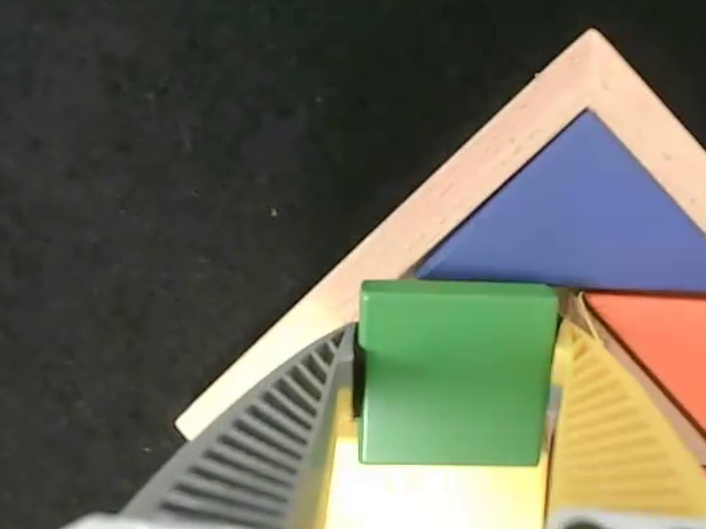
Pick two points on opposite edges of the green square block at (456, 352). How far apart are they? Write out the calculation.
Actual size ≈ 3.8 cm
Endpoints: (454, 464), (458, 282)
Size in the image = √((458 - 454)² + (464 - 282)²) = 182 px
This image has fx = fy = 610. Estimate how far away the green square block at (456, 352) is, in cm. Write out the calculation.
Distance = focal length · actual size / size in the image = 610 · 3.8 / 182 = 12.7 cm
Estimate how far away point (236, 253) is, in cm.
13.3
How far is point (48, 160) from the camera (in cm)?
13.2
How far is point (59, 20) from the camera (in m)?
0.126
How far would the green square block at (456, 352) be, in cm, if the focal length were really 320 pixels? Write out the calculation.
Distance = focal length · actual size / size in the image = 320 · 3.8 / 182 = 6.7 cm
